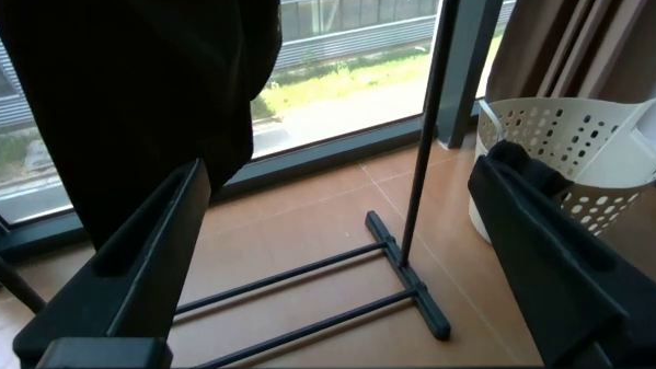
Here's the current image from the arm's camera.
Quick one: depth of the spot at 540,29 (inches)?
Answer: 41in
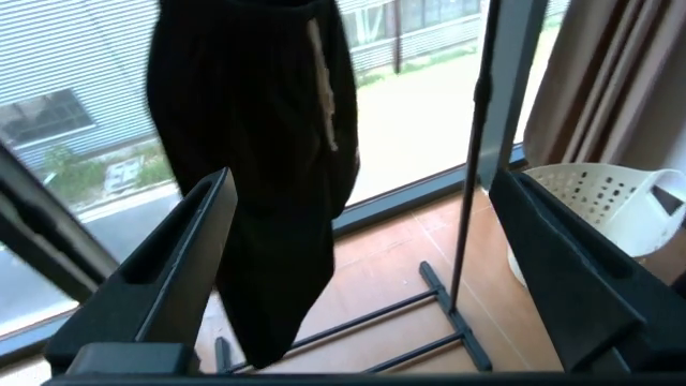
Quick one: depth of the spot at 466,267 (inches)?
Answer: 48in
